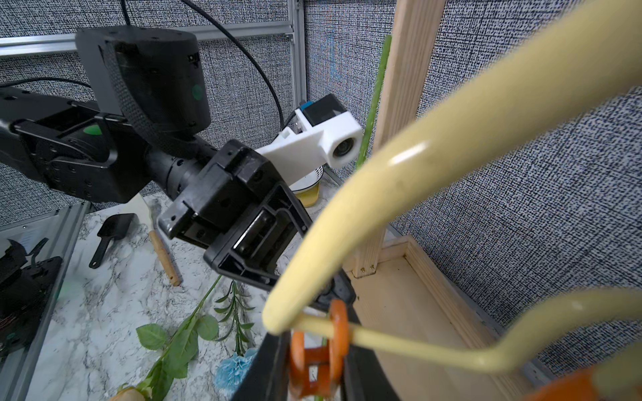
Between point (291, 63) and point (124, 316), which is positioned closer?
point (124, 316)

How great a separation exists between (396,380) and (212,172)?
1.308 ft

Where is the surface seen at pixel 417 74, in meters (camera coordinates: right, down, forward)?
(0.117, -0.126, 0.251)

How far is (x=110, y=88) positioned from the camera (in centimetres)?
14.1

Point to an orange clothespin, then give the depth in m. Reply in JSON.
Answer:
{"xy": [319, 361], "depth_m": 0.081}

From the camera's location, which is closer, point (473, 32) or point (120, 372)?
point (473, 32)

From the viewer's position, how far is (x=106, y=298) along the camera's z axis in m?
0.46

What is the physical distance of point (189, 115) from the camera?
0.514 feet

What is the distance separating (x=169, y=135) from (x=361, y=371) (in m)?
0.17

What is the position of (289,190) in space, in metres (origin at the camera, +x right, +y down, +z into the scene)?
(-0.016, -0.003, 0.144)

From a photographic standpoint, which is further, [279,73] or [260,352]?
[279,73]

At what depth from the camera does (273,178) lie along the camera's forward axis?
0.454 ft

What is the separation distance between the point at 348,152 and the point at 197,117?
0.11 meters

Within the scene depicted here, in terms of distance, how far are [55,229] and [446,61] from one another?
1.01m

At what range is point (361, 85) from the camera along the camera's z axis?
0.58m

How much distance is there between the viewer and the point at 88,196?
7.04 inches

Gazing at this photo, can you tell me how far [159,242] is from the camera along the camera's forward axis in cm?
55.8

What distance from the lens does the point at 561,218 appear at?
0.31 metres

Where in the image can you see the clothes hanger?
(451, 138)
